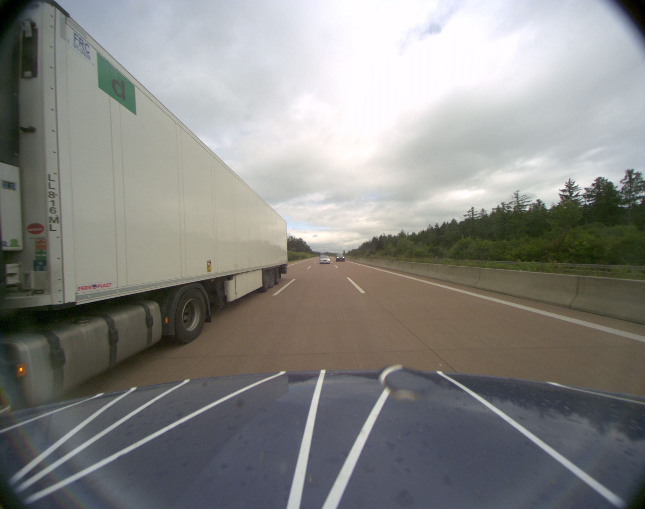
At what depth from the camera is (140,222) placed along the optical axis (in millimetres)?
3064

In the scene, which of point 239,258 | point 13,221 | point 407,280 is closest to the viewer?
point 13,221

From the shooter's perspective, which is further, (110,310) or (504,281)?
(504,281)

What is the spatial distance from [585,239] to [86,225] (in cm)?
5422

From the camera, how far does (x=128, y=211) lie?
9.42 ft

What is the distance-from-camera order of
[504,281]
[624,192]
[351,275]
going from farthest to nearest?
[624,192] > [351,275] > [504,281]

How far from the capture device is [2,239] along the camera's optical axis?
1.79 metres

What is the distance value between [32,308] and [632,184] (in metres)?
106

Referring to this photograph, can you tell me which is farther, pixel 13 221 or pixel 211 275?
pixel 211 275

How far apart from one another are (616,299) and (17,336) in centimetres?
925

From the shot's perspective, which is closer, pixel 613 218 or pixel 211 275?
pixel 211 275

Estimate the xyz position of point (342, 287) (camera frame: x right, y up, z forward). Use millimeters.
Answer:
(886, -1493, 10964)

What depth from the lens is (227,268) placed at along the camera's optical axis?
18.9 feet

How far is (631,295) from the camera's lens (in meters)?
4.64

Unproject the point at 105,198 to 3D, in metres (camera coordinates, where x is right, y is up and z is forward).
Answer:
(-2.49, 0.67, 2.59)

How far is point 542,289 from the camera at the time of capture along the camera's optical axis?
6.50 metres

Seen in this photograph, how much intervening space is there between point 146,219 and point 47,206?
0.99 m

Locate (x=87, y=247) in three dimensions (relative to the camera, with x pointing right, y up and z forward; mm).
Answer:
(-2474, 102, 2372)

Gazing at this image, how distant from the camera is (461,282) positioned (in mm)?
10230

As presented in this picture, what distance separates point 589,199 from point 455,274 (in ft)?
319

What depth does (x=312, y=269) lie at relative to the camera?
25468mm

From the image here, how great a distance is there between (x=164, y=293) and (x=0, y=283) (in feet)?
5.89

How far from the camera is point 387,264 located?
74.8 ft
